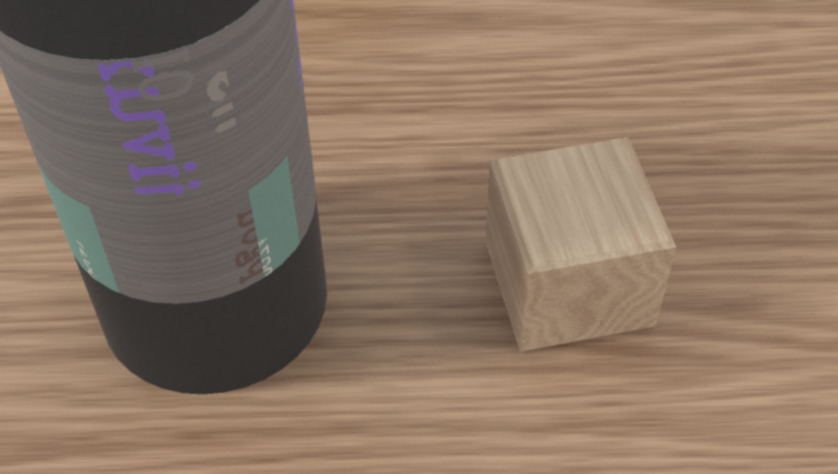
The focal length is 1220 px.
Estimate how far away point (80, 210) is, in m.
0.257
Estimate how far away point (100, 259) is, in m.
0.269
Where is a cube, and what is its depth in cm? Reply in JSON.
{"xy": [576, 243], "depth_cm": 28.9}
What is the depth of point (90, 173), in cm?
24.3
